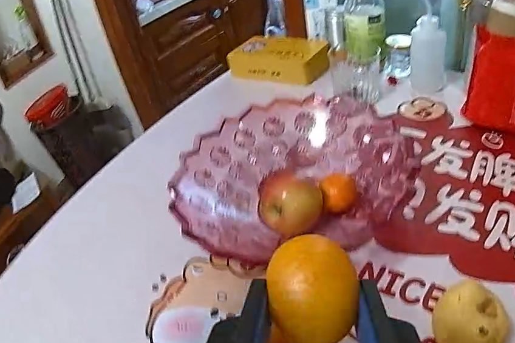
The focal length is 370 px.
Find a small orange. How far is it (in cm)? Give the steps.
Position in the image: (339, 193)
Edges: (335, 173), (343, 213)
Apparent size = √((343 − 335)² + (213 − 173)²) = 41 px
Actual size ≈ 4.6 cm
Distance from the camera = focal length × actual size ÷ apparent size = 370 × 4.6 ÷ 41 = 41.5 cm
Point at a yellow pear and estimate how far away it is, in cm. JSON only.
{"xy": [470, 322], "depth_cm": 26.2}
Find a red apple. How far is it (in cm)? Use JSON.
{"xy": [290, 205], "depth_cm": 37.7}
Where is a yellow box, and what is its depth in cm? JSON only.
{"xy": [278, 61], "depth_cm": 65.1}
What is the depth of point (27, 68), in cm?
119.9
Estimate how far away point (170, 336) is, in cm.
34.1
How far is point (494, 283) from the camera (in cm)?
34.3
